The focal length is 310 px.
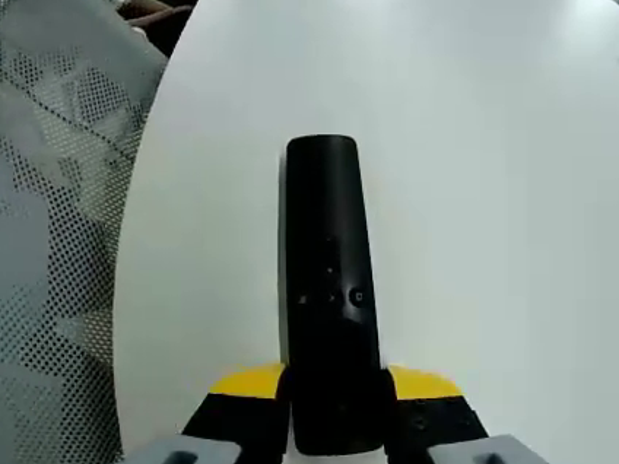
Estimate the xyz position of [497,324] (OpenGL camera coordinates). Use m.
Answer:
(0.092, -0.047, -0.127)

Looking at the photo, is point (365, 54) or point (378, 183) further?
point (365, 54)

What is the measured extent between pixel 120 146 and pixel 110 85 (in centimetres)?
5.4

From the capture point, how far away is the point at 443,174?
0.160 meters

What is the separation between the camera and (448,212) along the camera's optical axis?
15.2 centimetres

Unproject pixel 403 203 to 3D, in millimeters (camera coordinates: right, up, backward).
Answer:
(49, 15, -156)

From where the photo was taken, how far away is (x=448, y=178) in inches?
6.27

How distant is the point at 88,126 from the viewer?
0.559ft

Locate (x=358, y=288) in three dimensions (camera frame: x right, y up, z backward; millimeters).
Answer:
(20, -23, -125)

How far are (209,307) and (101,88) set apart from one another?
7.35 inches

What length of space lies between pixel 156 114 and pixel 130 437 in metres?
0.214

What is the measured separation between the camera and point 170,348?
137 millimetres

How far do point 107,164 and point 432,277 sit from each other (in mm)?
220

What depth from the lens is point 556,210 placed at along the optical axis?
0.145 meters

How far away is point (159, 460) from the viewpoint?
5.0 cm

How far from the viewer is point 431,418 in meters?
0.071

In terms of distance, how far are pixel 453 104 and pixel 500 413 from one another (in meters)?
0.192

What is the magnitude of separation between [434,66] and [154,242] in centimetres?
22.9

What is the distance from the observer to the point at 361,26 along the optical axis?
0.222 meters

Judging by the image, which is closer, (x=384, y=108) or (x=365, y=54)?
(x=384, y=108)
